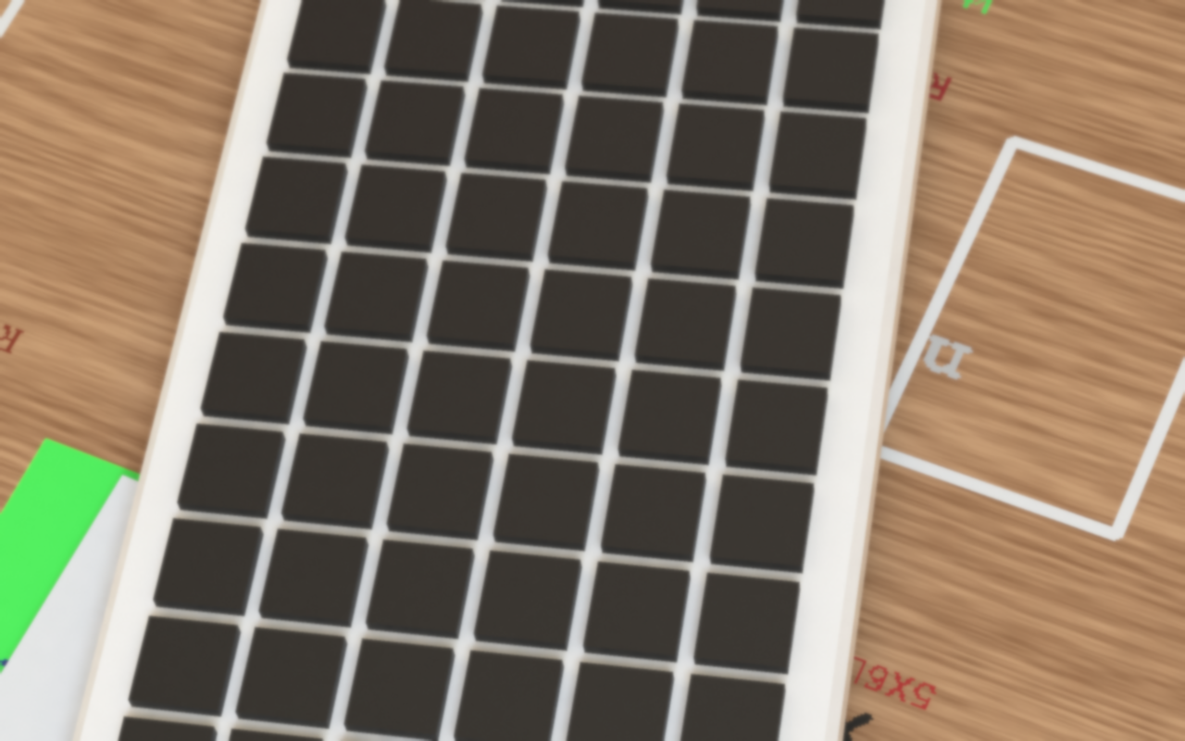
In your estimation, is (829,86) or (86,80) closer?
(829,86)

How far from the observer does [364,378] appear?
1.912 ft

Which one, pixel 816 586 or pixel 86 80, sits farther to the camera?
pixel 86 80

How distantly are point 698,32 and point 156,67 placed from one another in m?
0.111

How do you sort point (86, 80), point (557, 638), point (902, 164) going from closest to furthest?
point (557, 638) → point (902, 164) → point (86, 80)

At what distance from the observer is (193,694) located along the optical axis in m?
0.555

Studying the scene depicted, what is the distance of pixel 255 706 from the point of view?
0.553 m

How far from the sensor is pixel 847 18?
61.1cm

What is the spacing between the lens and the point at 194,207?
0.628m

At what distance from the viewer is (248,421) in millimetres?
584

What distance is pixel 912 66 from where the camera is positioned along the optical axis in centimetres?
60.8

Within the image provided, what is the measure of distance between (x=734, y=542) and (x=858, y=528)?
2.2cm

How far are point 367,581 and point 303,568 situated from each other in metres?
0.011

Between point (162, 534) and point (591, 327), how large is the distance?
84 millimetres

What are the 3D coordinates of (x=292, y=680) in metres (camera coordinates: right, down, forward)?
(-0.051, 0.053, 0.555)

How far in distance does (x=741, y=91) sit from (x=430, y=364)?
7.9cm

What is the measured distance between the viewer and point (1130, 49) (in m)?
0.624

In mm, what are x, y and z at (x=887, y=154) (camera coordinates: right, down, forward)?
(54, -40, 599)

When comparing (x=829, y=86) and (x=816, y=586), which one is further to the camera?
(x=829, y=86)

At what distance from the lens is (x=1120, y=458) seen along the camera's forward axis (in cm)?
58.2

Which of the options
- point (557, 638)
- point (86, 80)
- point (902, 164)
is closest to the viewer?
point (557, 638)

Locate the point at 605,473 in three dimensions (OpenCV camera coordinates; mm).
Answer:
(2, 18, 572)

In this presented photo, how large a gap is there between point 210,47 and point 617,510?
0.145m
